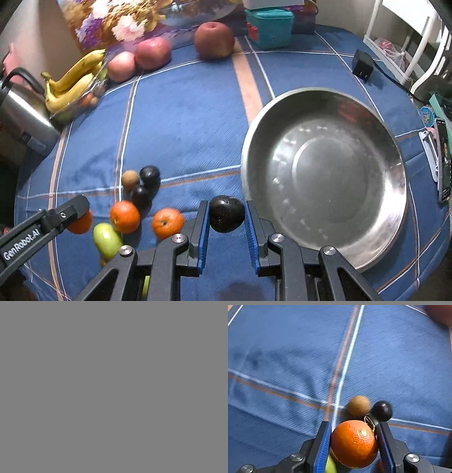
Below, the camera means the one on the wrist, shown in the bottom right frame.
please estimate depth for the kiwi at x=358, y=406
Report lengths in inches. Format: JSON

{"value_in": 7.5}

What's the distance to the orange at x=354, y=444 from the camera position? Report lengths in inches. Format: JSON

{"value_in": 3.9}

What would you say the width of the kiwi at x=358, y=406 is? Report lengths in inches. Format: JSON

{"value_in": 1.2}

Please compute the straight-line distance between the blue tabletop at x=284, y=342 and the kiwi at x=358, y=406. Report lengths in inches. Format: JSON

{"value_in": 5.2}

